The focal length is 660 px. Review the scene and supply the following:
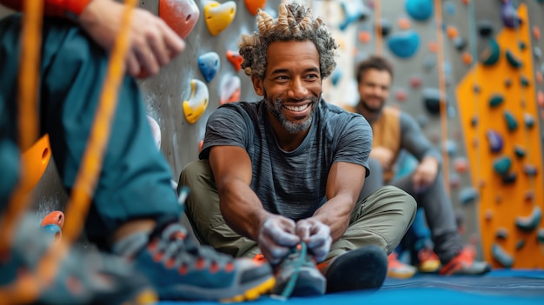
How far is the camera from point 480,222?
3.78 metres

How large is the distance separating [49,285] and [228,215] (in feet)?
2.48

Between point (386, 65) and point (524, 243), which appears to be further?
point (524, 243)

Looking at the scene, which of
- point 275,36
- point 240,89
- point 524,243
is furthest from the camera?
point 524,243

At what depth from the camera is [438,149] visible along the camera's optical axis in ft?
12.7

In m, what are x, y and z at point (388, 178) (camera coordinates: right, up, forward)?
(0.54, -0.12, 3.07)

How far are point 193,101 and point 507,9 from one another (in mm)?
2657

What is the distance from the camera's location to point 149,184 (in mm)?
875

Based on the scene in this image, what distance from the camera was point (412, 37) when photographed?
3.92 metres

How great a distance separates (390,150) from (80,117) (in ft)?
7.51

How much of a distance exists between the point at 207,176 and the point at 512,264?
8.81ft

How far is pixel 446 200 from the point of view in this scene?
9.14 feet

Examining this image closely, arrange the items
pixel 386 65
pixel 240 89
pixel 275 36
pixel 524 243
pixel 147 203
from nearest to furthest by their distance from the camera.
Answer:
pixel 147 203 < pixel 275 36 < pixel 240 89 < pixel 386 65 < pixel 524 243

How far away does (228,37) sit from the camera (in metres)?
2.24

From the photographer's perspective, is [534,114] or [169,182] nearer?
[169,182]

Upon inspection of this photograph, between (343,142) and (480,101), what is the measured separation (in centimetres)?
255

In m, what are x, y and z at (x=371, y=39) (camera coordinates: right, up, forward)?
(0.60, 0.68, 3.98)

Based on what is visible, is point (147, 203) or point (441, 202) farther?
point (441, 202)

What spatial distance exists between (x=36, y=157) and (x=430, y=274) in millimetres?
1928

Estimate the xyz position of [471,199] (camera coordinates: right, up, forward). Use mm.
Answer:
(1149, -270, 3791)

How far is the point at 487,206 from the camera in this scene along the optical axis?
3805 mm

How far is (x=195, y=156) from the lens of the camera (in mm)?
2133

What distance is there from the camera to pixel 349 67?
392cm
